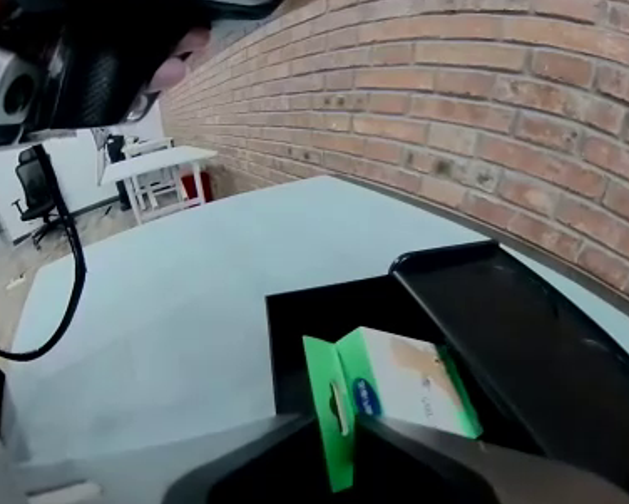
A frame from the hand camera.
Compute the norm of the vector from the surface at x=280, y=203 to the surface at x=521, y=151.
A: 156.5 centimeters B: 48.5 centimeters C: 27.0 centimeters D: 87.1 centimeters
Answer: B
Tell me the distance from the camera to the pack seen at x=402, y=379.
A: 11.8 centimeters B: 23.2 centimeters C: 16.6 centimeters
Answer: A
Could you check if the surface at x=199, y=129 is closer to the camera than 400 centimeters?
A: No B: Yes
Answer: B
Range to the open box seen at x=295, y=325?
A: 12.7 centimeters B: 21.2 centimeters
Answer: B
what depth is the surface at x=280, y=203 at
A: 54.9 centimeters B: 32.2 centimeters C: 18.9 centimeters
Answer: A
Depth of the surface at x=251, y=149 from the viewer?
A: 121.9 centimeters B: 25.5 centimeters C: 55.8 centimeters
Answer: A
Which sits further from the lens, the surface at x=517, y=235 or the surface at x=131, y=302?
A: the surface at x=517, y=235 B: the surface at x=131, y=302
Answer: A
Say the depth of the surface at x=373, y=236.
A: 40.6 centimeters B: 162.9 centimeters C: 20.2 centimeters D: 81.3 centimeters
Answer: A
